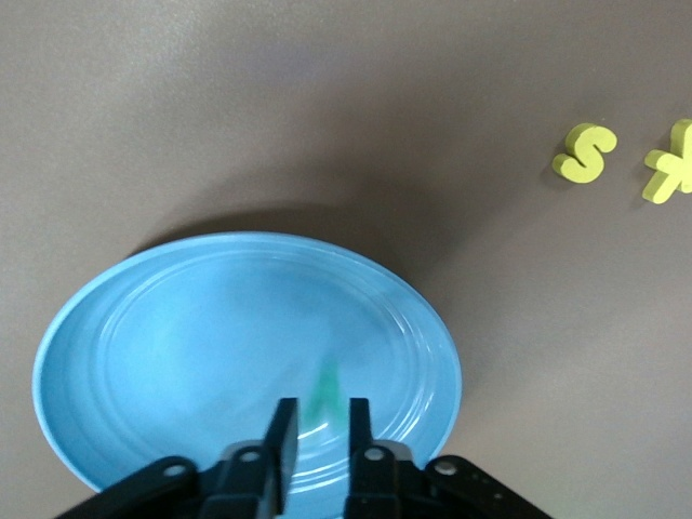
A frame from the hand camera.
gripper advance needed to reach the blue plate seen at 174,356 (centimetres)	4.0
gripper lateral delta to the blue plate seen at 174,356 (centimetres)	left: 7.5
